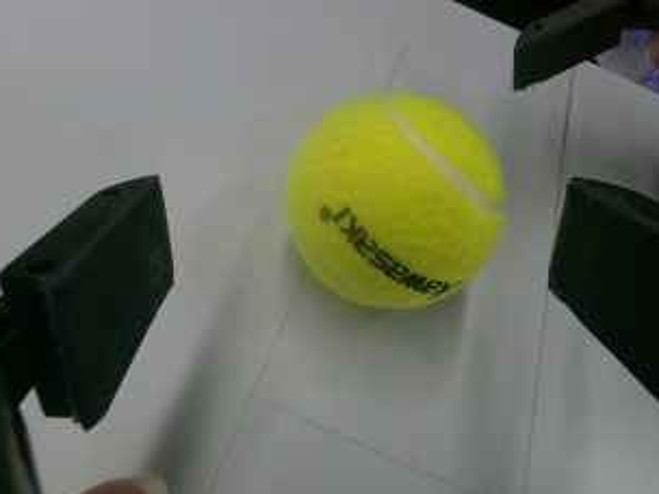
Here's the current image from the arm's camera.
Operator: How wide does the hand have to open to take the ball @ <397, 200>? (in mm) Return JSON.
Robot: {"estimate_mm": 61}
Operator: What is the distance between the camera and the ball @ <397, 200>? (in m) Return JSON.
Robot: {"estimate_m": 0.118}
